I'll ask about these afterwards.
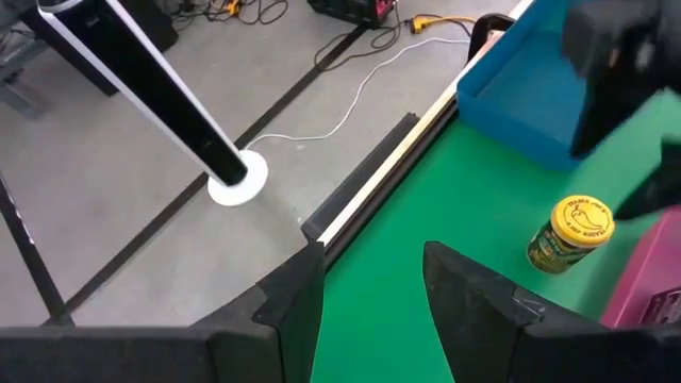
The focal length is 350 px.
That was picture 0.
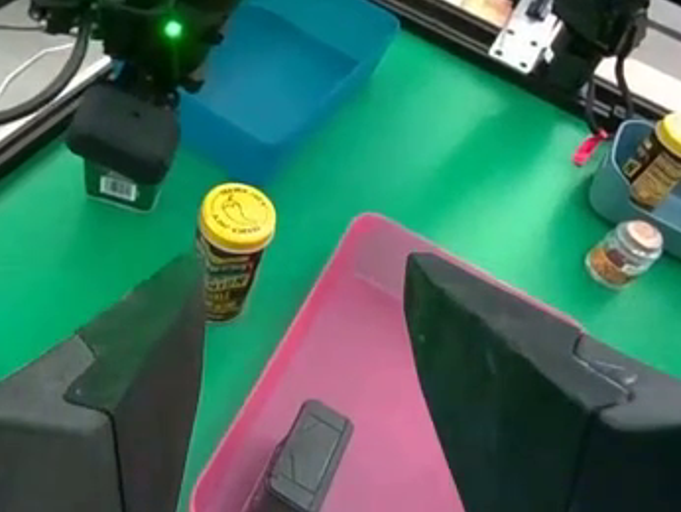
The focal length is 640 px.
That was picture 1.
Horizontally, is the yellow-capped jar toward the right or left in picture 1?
Left.
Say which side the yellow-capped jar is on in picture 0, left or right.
Right.
